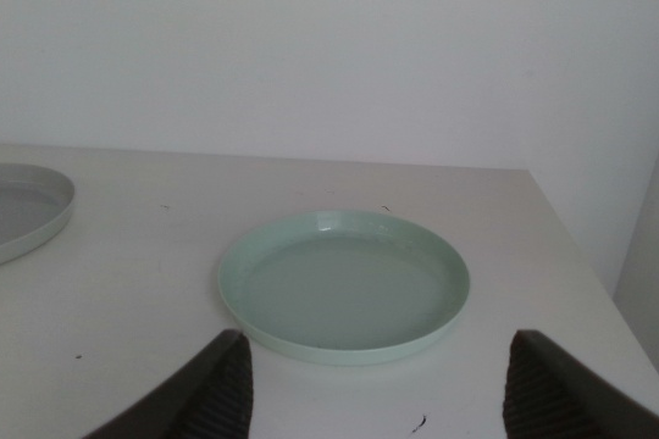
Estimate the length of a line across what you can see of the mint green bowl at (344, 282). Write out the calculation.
Real size ≈ 17.9 cm
Opposite edges: (220, 288), (468, 288)
Apparent size = 468 - 220 = 248 px
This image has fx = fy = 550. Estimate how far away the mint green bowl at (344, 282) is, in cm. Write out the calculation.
Depth = focal length * real size / apparent size = 550 * 17.9 / 248 = 39.7 cm
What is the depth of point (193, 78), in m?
0.61
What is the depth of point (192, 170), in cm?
60.7
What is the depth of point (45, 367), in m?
0.34
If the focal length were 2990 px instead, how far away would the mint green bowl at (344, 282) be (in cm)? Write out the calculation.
Depth = focal length * real size / apparent size = 2990 * 17.9 / 248 = 215.8 cm
